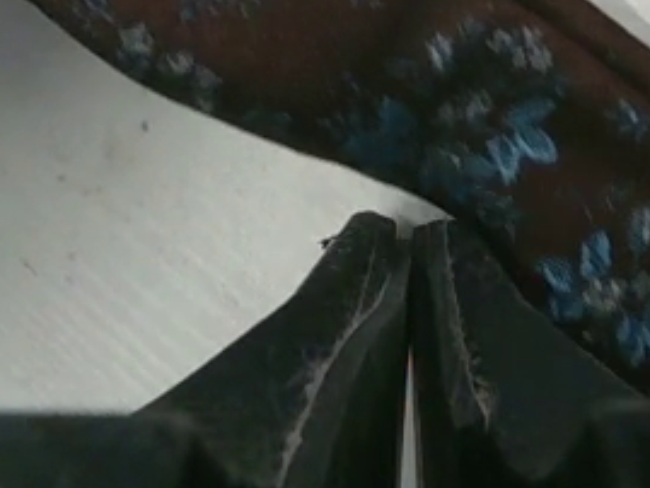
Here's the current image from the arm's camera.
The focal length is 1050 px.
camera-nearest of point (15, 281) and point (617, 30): point (617, 30)
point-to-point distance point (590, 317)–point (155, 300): 2.9 inches
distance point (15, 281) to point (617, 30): 4.3 inches
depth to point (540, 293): 5.3 inches
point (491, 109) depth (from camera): 5.0 inches
